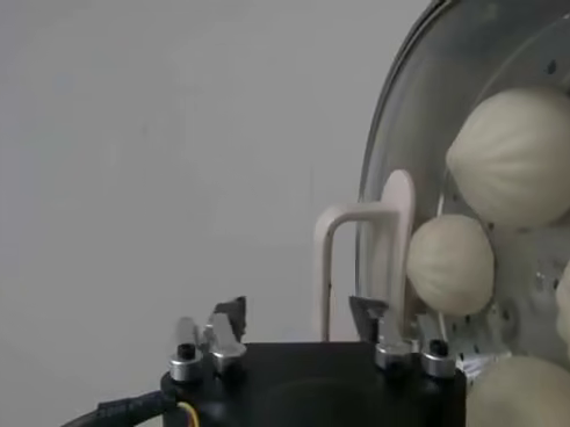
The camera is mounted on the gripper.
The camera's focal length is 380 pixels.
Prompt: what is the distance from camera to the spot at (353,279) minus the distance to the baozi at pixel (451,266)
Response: 271 mm

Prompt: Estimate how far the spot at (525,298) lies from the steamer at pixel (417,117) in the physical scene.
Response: 141 mm

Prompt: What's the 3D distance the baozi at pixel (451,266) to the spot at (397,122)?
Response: 111 mm

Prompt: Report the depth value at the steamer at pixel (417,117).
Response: 280 mm

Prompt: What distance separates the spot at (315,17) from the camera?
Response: 486 mm

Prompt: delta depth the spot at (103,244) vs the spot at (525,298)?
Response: 278 mm

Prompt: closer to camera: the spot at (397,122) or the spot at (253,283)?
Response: The spot at (397,122)

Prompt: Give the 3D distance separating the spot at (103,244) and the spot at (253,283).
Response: 211 mm

